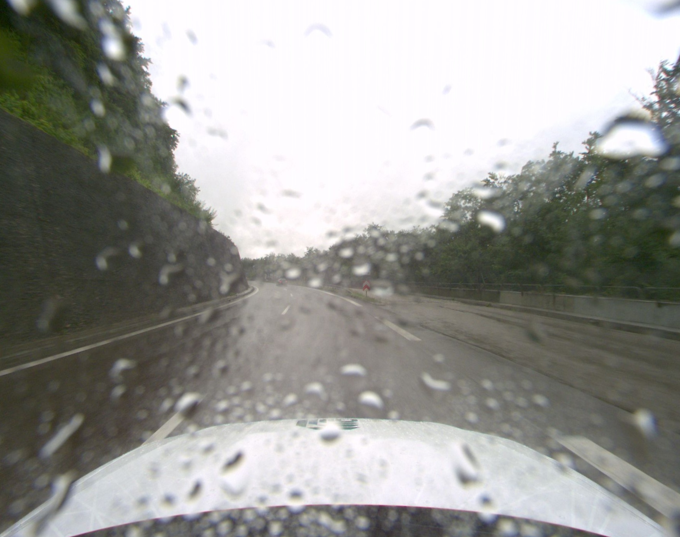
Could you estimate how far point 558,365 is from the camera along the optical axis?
21.4 feet

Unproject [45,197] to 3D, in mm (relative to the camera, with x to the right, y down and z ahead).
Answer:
(-8702, -2047, 10698)

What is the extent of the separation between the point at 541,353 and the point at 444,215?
191 feet

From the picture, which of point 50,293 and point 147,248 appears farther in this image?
point 147,248

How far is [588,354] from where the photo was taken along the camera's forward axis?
24.5ft

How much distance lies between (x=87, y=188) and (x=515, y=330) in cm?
1501

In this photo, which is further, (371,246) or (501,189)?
(501,189)

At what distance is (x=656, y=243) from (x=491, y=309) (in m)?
8.75

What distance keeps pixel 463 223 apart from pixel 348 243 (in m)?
41.6

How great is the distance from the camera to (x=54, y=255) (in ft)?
33.8

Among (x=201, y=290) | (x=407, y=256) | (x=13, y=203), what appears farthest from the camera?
(x=407, y=256)

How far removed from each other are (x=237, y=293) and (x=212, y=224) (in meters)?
7.47

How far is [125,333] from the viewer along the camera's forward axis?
10.6 m

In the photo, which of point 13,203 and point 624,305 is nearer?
point 13,203

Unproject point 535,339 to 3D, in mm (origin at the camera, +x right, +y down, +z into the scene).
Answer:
(4733, 1704, 9353)

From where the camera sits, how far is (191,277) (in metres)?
21.9

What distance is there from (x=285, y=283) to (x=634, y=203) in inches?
2268

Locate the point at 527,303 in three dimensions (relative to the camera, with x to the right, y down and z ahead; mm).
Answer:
(9406, 1797, 19453)

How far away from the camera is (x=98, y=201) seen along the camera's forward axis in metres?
13.7

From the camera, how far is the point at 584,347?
827cm

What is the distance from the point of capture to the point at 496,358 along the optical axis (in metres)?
6.92

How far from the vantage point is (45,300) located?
373 inches

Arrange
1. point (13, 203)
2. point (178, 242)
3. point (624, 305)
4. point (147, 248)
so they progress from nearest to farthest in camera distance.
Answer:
point (13, 203)
point (624, 305)
point (147, 248)
point (178, 242)
